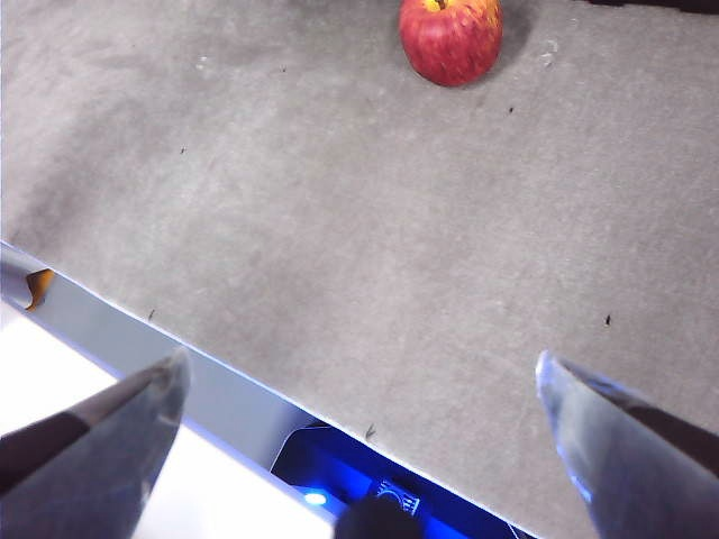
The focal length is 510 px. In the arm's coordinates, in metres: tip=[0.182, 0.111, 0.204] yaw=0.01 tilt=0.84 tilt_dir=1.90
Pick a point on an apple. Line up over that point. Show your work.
Apple: at (449, 38)
Going straight down, the gripper lands at: (473, 437)
Gap right in the image ≈ 0.011 m, after correcting for the viewing angle (in raw pixels, the point is left of the landing spot)
Gap up in the image ≈ 0.247 m
Image right, in the arm's axes = (cos(yaw), sin(yaw)) = (cos(0.01), sin(0.01)) = (1.000, 0.010)
Image up, in the arm's axes = (-sin(yaw), cos(yaw)) = (-0.010, 1.000)
Move = gap right * image right + gap up * image up = 0.011 * (1.000, 0.010) + 0.247 * (-0.010, 1.000) = (0.009, 0.247) m
Target = tip + move = (0.182, 0.111) + (0.009, 0.247) = (0.191, 0.358) m
Length of the move = sqrt(0.009^2 + 0.247^2) = 0.247 m
Already lined up (within 0.02 m)? 0.247 >= 0.02, so no
